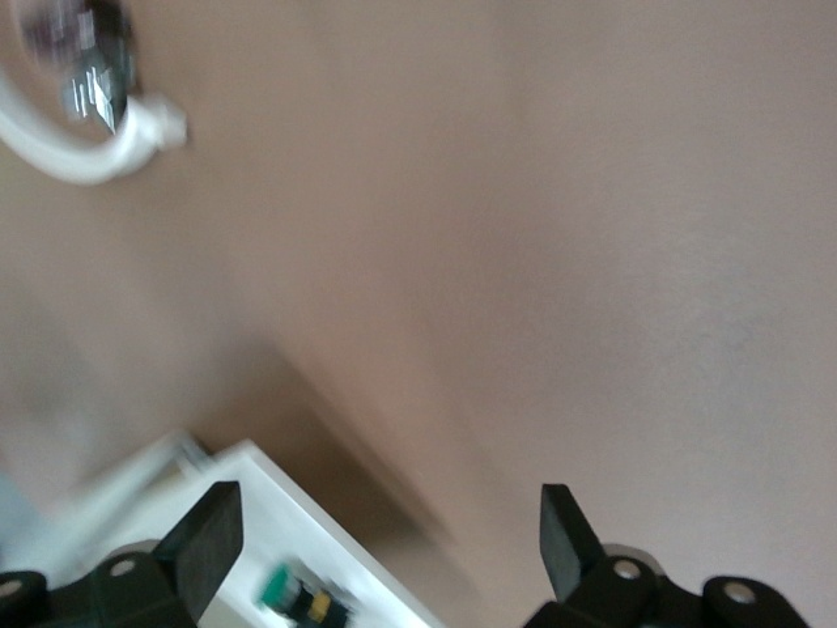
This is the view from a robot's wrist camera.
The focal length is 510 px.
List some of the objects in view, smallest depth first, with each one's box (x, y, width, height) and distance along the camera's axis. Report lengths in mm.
- dark shiny metal object: [24, 0, 112, 133], 300 mm
- white curved plastic object: [0, 69, 187, 115], 323 mm

